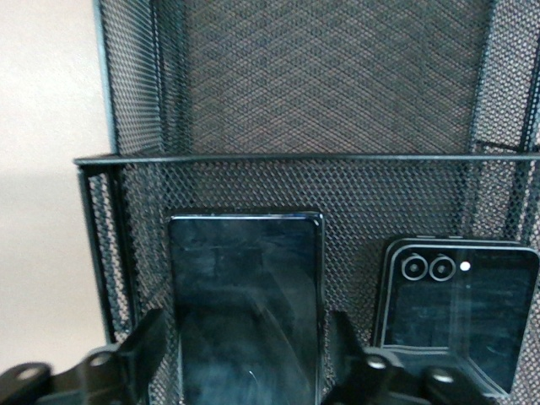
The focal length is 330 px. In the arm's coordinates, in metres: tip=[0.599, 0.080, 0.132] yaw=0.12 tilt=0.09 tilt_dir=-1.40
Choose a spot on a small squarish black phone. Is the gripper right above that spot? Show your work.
Small squarish black phone: at (456, 294)
Where the gripper would land: (250, 322)
Error right in the image ≈ 0.099 m
Error up in the image ≈ 0.016 m
Image right, in the arm's axes = (cos(yaw), sin(yaw)) = (cos(0.12), sin(0.12)) = (0.993, 0.120)
Image up, in the arm's axes = (-sin(yaw), cos(yaw)) = (-0.120, 0.993)
Move = error right × image right + error up × image up = 0.099 × (0.993, 0.120) + 0.016 × (-0.120, 0.993) = (0.096, 0.028) m
Target = tip + move = (0.599, 0.080) + (0.096, 0.028) = (0.695, 0.108) m
Length of the move = √(0.096² + 0.028²) = 0.100 m
Lined up (within 0.02 m)? 0.100 ≥ 0.02, so no
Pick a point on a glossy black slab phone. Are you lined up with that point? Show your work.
Glossy black slab phone: at (246, 269)
Where the gripper would land: (250, 322)
Error right in the image ≈ -0.001 m
Error up in the image ≈ 0.030 m
Image right, in the arm's axes = (cos(yaw), sin(yaw)) = (cos(0.12), sin(0.12)) = (0.993, 0.120)
Image up, in the arm's axes = (-sin(yaw), cos(yaw)) = (-0.120, 0.993)
Move = error right × image right + error up × image up = -0.001 × (0.993, 0.120) + 0.030 × (-0.120, 0.993) = (-0.005, 0.030) m
Target = tip + move = (0.599, 0.080) + (-0.005, 0.030) = (0.594, 0.110) m
Length of the move = √((-0.005)² + 0.030²) = 0.030 m
Lined up (within 0.02 m)? 0.030 ≥ 0.02, so no
